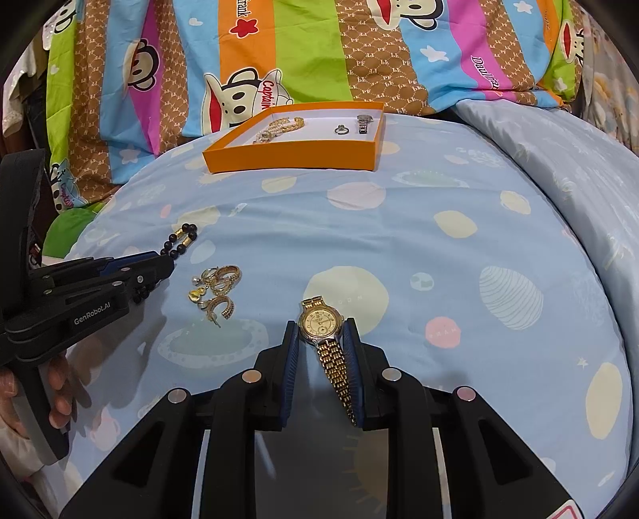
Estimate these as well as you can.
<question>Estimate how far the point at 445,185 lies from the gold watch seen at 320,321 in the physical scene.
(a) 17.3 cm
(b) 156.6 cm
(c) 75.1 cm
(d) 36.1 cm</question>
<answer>a</answer>
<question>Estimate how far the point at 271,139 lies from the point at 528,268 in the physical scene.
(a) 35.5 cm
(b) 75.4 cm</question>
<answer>a</answer>
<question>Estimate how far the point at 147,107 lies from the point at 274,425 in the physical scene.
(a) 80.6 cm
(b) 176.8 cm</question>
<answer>a</answer>
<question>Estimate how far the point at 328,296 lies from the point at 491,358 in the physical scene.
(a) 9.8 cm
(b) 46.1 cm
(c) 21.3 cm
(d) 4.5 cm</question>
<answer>a</answer>
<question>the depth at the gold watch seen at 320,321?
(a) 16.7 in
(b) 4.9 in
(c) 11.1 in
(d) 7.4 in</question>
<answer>b</answer>
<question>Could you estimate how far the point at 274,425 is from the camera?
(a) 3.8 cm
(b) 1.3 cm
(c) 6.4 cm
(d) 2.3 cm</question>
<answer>c</answer>
